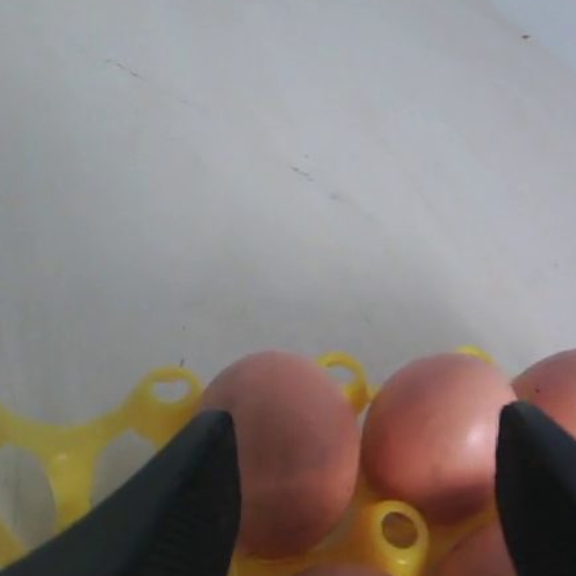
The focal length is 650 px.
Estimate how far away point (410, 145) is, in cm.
41.7
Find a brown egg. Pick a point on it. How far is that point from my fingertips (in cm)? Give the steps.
Where the fingertips would meet: at (366, 456), depth ≈ 12.0 cm
Brown egg: at (290, 411), depth ≈ 14.6 cm
Forward = object depth - fingertip depth = 14.6 - 12.0 = 2.6 cm
Right of the fingertips ≈ -1.7 cm
Down from the fingertips ≈ -0.3 cm
Distance = sqrt(forward^2 + right^2 + down^2) = sqrt(2.6^2 + (-1.7)^2 + (-0.3)^2) = 3.1 cm
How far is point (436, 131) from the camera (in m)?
0.44
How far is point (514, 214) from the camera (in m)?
0.39
